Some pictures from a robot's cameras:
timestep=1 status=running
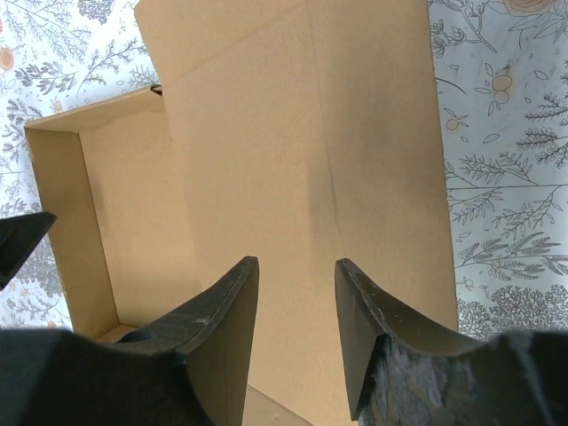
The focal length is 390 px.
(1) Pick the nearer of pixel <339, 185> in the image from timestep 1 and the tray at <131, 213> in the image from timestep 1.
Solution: pixel <339, 185> in the image from timestep 1
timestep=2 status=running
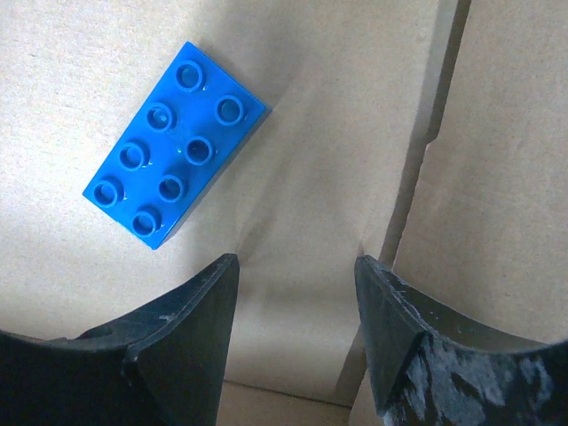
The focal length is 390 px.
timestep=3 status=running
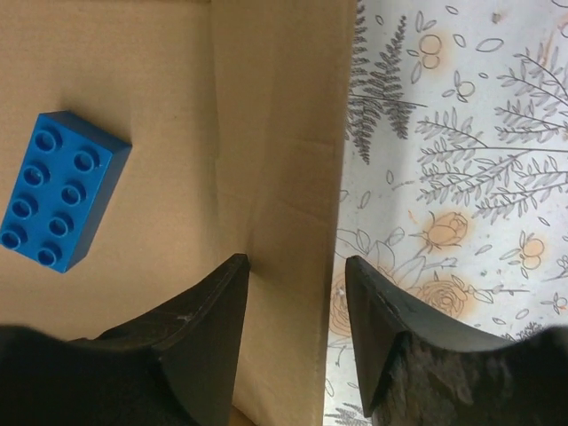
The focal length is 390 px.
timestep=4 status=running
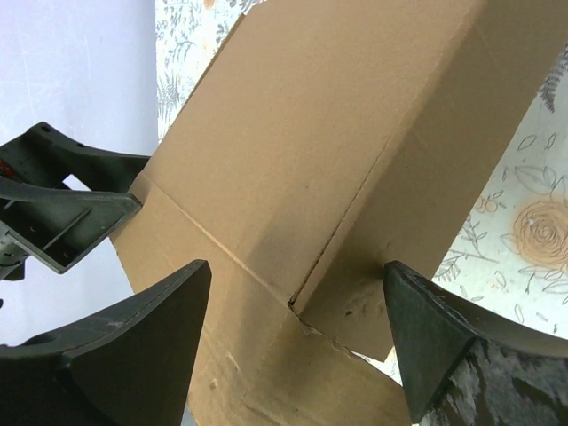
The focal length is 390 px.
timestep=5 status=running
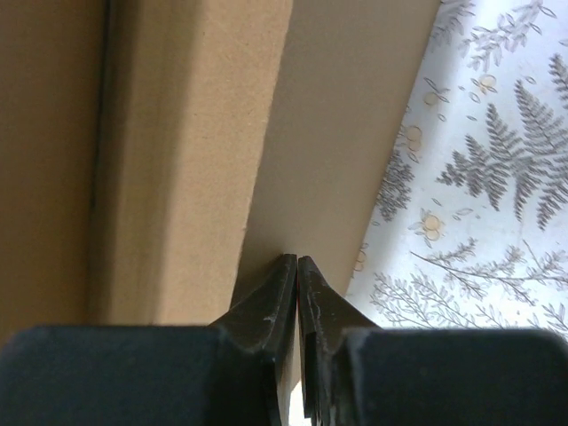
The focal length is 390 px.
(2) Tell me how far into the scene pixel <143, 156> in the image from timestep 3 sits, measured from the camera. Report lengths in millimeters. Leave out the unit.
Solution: 178
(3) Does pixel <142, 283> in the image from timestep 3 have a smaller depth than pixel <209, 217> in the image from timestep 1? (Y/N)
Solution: Y
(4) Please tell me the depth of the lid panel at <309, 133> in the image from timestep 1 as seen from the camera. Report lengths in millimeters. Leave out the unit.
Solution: 222
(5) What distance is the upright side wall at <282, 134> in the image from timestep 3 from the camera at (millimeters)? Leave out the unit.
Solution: 127
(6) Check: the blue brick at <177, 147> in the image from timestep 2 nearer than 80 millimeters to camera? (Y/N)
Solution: N
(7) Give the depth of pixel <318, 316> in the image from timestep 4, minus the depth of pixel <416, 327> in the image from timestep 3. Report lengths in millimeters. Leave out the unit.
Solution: 58
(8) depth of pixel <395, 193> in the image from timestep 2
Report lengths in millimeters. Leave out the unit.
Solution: 145
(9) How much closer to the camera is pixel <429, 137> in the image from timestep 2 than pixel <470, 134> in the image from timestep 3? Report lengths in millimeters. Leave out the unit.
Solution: 29
